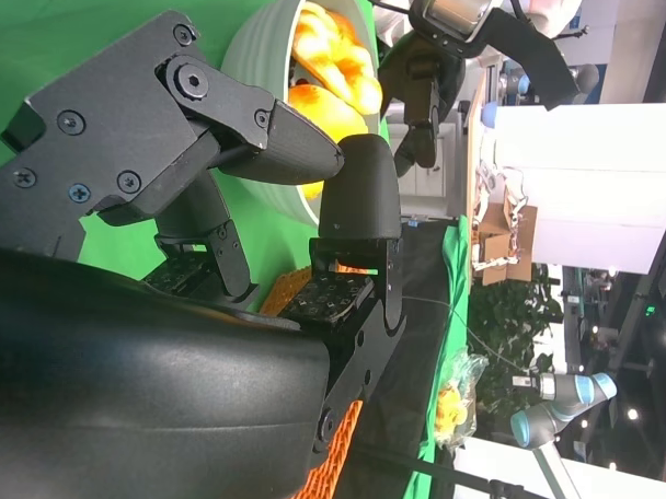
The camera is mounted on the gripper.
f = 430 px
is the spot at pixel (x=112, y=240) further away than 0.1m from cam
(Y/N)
Y
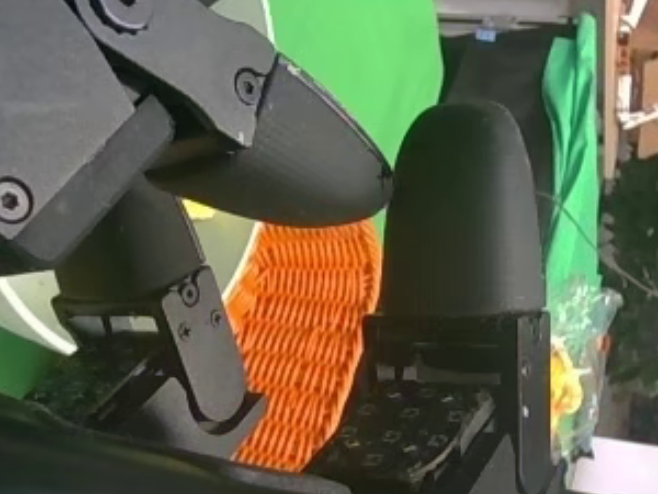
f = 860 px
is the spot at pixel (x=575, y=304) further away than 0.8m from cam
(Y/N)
Y
